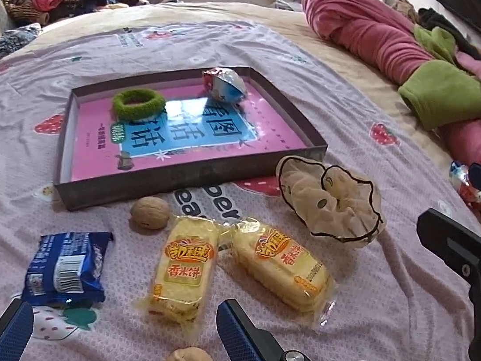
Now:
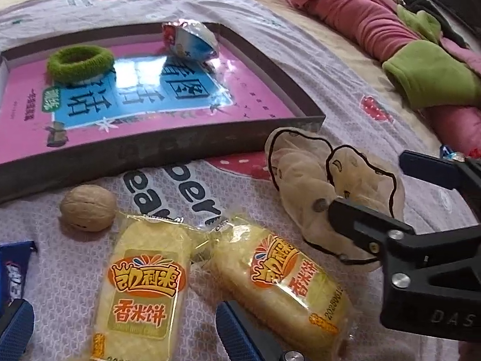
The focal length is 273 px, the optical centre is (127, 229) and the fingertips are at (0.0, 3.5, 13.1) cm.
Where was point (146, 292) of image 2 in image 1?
[188, 260]
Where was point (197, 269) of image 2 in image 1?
[223, 254]
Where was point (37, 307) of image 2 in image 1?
[113, 275]
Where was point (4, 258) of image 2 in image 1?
[92, 241]
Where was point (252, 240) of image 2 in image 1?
[259, 231]
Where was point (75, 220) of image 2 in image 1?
[141, 219]
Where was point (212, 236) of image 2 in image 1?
[232, 228]
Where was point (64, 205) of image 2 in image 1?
[134, 209]
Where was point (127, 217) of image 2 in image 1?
[177, 217]
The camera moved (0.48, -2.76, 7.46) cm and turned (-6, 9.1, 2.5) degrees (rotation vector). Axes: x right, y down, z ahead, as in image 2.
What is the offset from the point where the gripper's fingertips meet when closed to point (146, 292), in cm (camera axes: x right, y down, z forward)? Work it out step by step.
In image 1: (188, 260)
Lens distortion: small
With the camera's turn undone = (188, 260) rotated by (6, -9.1, -2.5) degrees = (144, 229)
Shift in y = 229 - 292 = -63 px
Pixels from centre = 229 - 229 = 0 px
Depth = (focal length * move down - pixels from centre * move ahead) / shift = (273 * (-2.76) - 0 * 7.46) / (-63) = (-753.48 - 0) / (-63) = -753.48 / (-63) = 12.0 cm
Right of the camera = (x - centre x) * depth / focal length = (146 - 127) * 12.0 / 273 = 0.8 cm
Down from the camera = (y - centre y) * depth / focal length = (292 - 229) * 12.0 / 273 = 2.8 cm
Offset = (right, down, depth) - fingertips = (0.8, 2.8, 12.0) - (0.0, 3.5, 13.1) = (0.8, -0.7, -1.1) cm
Would the fingertips close on that exact spot? yes
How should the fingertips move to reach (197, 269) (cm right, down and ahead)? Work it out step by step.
In image 1: (223, 254)
Lens distortion: small
With the camera's turn undone = (223, 254) rotated by (6, -9.1, -2.5) degrees = (177, 222)
Shift in y = 222 - 269 = -47 px
Pixels from centre = 222 - 229 = -7 px
Depth = (focal length * move down - pixels from centre * move ahead) / shift = (273 * (-2.76) - (-7) * 7.46) / (-47) = (-753.48 - (-52.22)) / (-47) = -701.26 / (-47) = 14.9 cm
Right of the camera = (x - centre x) * depth / focal length = (197 - 127) * 14.9 / 273 = 3.8 cm
Down from the camera = (y - centre y) * depth / focal length = (269 - 229) * 14.9 / 273 = 2.2 cm
Offset = (right, down, depth) - fingertips = (3.8, 2.2, 14.9) - (0.0, 3.5, 13.1) = (3.8, -1.3, 1.8) cm
Would the fingertips close on that exact spot? no
